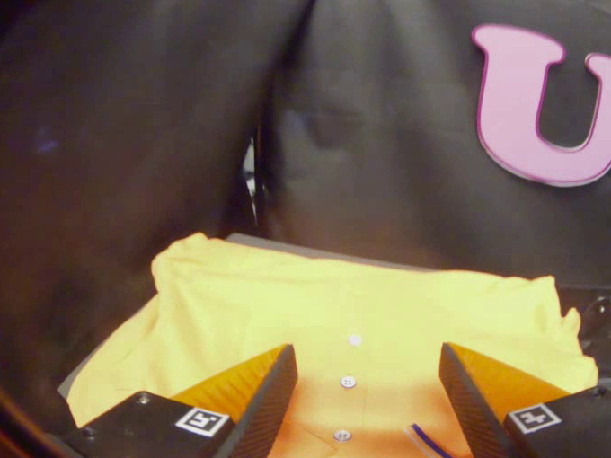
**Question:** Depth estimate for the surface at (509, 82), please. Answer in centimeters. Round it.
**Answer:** 31 centimeters

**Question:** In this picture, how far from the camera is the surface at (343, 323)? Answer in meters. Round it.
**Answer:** 0.22 meters

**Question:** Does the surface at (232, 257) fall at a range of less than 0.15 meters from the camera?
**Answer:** No

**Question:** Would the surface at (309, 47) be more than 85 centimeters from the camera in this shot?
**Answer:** No

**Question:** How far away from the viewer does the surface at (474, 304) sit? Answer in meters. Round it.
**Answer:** 0.22 meters

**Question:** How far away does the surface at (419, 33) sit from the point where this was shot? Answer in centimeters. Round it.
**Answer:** 34 centimeters

